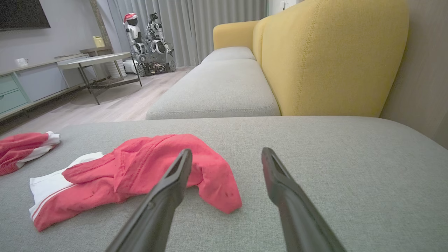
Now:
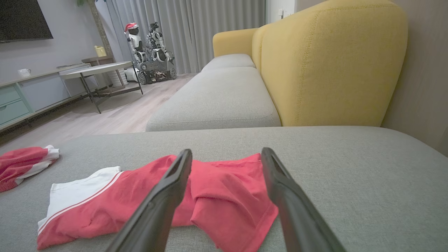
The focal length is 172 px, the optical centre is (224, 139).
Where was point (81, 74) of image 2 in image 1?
[79, 64]
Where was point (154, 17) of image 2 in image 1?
[153, 8]
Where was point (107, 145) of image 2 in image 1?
[108, 132]
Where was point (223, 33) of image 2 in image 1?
[223, 25]
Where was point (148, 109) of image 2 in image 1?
[147, 101]
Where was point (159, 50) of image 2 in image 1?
[158, 42]
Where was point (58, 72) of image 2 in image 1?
[56, 63]
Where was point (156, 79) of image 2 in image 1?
[155, 72]
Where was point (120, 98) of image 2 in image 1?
[118, 90]
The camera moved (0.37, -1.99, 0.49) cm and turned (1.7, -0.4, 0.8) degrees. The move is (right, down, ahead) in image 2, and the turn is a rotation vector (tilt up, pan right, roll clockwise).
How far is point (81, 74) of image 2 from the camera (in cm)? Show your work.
In image 1: (79, 64)
Lens distortion: small
With the camera's turn undone = (79, 64) rotated by (-1.7, 0.4, -0.8) degrees = (82, 72)
Disparity in y = 72 - 74 = -2 px, too small to triangulate
Depth ≈ 175.6 cm
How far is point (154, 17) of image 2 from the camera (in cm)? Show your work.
In image 1: (153, 8)
Lens distortion: small
With the camera's turn undone = (153, 8) rotated by (-1.7, 0.4, -0.8) degrees = (154, 17)
Disparity in x = 154 - 154 = 0 px, too small to triangulate
Depth ≈ 333.0 cm
